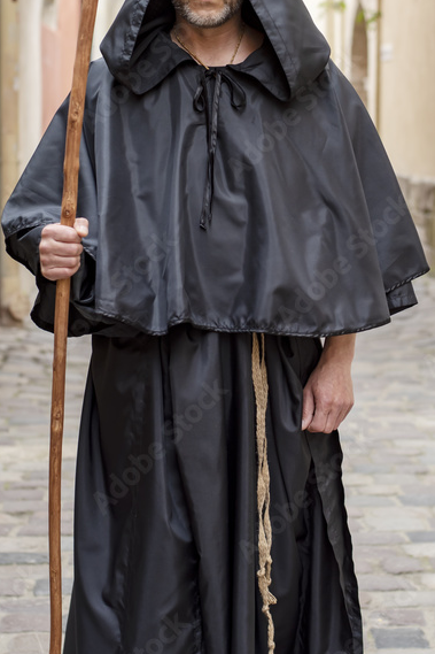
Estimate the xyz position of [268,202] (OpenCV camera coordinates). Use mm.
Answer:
(104, -254, 2922)

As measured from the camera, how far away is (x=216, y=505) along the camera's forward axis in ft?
9.58

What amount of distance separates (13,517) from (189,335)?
2.81 meters

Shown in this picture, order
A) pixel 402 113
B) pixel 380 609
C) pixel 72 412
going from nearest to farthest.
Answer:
pixel 380 609 < pixel 72 412 < pixel 402 113

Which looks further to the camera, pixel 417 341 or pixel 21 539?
pixel 417 341

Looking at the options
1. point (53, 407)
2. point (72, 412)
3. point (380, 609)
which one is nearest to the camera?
point (53, 407)

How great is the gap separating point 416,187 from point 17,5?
19.6 feet

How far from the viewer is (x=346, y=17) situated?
910 inches

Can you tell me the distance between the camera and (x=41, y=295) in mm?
2950

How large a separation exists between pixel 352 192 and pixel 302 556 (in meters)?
0.79

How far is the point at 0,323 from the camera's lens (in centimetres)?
1077

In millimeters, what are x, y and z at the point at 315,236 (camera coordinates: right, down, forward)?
(203, -189, 2975)

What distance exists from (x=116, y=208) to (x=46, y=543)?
2.54m

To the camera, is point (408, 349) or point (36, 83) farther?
point (36, 83)

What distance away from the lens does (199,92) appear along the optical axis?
9.79 ft

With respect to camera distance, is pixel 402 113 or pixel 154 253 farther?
pixel 402 113

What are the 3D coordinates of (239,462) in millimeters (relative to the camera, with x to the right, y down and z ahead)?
(45, 280, 2957)

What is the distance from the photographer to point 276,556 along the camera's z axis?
9.85ft

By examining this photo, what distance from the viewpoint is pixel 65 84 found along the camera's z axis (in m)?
19.5

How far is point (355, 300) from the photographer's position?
9.75 ft

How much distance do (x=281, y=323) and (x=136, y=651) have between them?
73cm

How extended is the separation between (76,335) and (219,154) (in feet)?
1.65

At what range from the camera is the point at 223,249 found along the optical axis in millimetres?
2949
